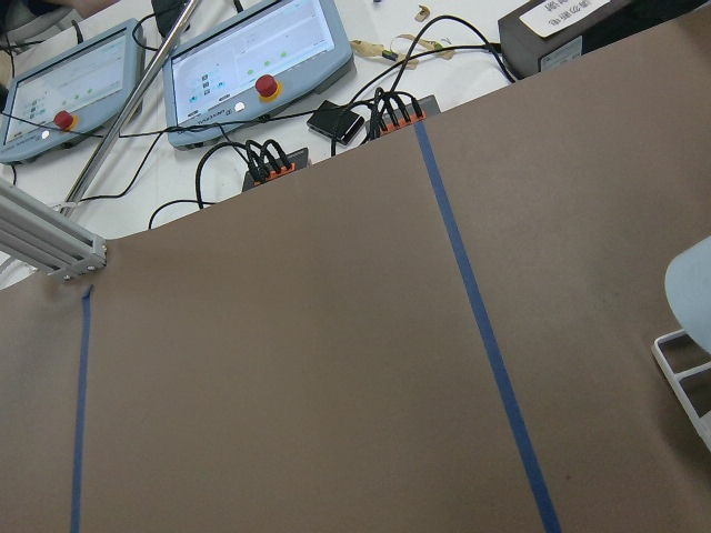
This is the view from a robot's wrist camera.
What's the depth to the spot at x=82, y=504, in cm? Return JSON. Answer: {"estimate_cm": 46.3}
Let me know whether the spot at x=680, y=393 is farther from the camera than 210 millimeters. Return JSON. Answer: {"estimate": true}
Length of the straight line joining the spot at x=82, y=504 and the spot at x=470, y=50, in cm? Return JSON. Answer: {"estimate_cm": 66.4}
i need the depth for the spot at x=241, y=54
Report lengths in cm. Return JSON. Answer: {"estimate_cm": 77.6}
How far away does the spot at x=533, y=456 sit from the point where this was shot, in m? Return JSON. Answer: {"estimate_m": 0.356}
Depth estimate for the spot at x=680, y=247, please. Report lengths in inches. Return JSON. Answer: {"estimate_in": 15.0}
